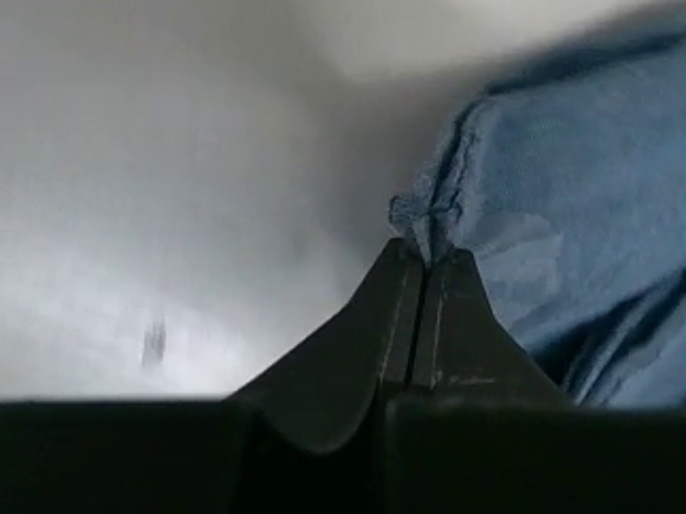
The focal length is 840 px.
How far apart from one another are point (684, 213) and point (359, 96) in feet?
0.30

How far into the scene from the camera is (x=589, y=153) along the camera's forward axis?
173 mm

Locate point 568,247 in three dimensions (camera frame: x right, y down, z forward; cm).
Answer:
(5.0, -0.2, 18.2)

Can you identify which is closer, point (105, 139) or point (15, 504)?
point (15, 504)

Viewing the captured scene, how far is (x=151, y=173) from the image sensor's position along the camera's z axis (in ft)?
0.49

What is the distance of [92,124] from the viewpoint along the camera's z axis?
5.46 inches

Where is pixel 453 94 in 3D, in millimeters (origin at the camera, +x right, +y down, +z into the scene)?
(22, -32, 163)

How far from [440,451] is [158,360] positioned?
147 millimetres

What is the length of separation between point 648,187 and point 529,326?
0.04 meters

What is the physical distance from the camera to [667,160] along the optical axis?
0.18 m

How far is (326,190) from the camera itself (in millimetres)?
165

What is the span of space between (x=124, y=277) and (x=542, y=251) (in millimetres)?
86

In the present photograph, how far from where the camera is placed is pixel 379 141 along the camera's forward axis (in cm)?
16.3

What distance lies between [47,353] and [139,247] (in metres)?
0.03

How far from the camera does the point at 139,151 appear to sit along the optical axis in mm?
145

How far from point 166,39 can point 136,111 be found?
0.01m

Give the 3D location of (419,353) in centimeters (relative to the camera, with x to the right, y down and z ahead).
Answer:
(0.9, 1.1, 9.5)

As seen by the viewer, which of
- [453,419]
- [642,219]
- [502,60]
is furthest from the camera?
[642,219]

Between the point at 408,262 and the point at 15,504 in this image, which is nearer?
the point at 15,504

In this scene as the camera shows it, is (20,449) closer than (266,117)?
Yes

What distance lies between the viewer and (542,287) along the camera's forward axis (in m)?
0.19

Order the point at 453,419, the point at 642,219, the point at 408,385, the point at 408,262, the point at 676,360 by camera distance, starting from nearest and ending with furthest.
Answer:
1. the point at 453,419
2. the point at 408,385
3. the point at 408,262
4. the point at 642,219
5. the point at 676,360

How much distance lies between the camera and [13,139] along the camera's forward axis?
0.444 ft
